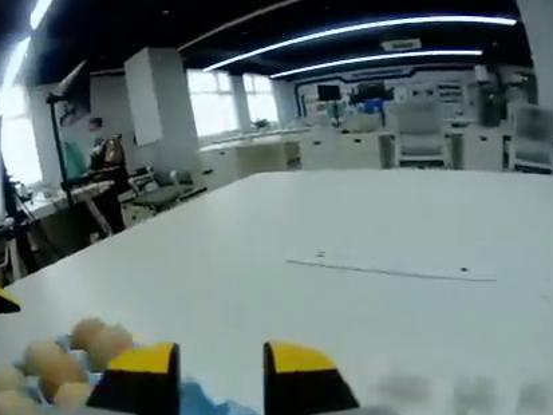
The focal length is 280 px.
- What's the depth of the surface at (6, 259) in this frame?
- About 119.6 cm.
- I'd like the distance from the camera to the surface at (117, 72).
- I'd estimate 416.9 cm.
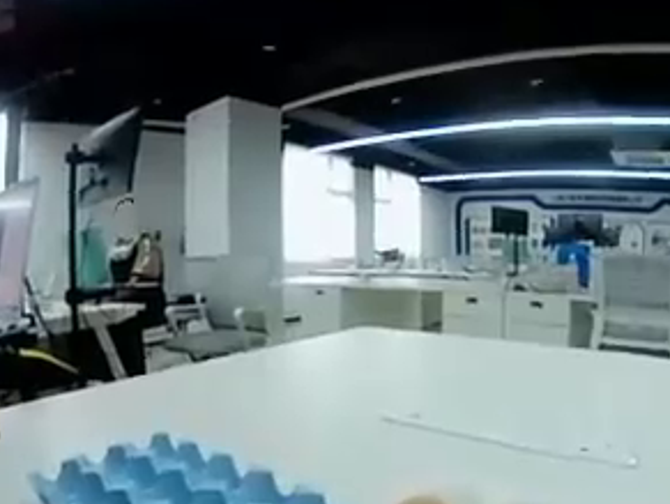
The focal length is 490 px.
- What's the depth of the thin white strip at (516, 440) in this frame?
- About 45.7 cm.
- I'd like the distance from the camera to the surface at (392, 123).
- I'd estimate 578.9 cm.
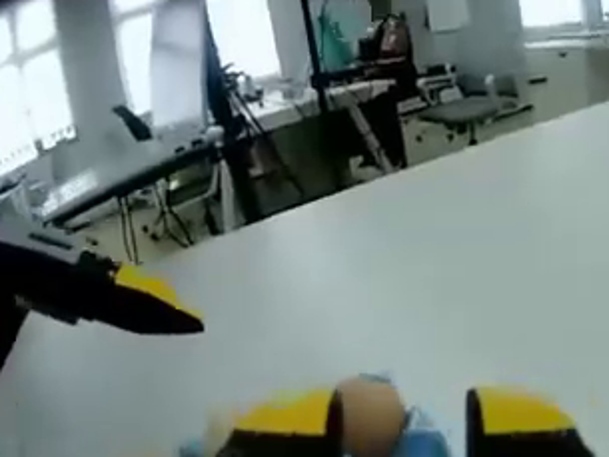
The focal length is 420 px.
- What's the depth of the surface at (90, 26) in this frame?
- About 366.5 cm.
- I'd like the distance from the camera to the surface at (552, 318).
- I'd estimate 22.4 cm.
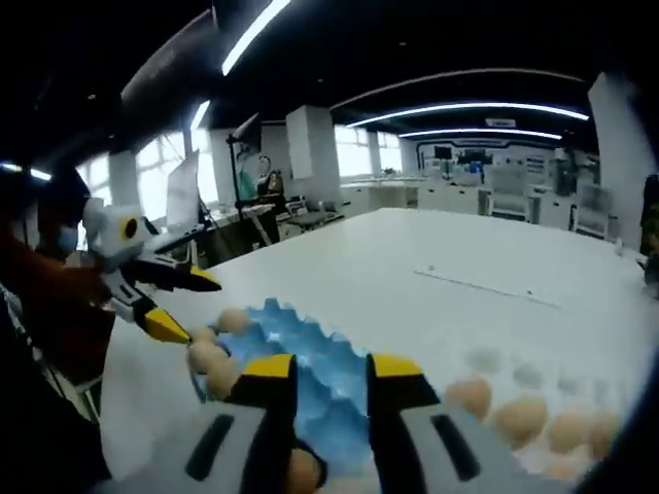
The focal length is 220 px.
- What's the depth of the blue tray at (309, 350) in this frame?
- About 21.3 cm.
- I'd like the distance from the camera to the surface at (379, 113).
- I'd estimate 457.5 cm.
